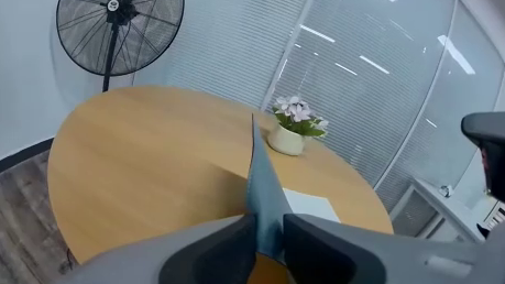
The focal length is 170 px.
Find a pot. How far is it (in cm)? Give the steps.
Pixel: (291, 138)
Edge pixels: (269, 133), (303, 150)
Size in the image = √((303 − 269)² + (150 − 133)²) = 38 px
True size ≈ 12.7 cm
Depth = focal length × true size / size in the image = 170 × 12.7 / 38 = 56.8 cm
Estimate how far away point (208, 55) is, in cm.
102.0
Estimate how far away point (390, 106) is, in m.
1.039
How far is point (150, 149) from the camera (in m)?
0.273
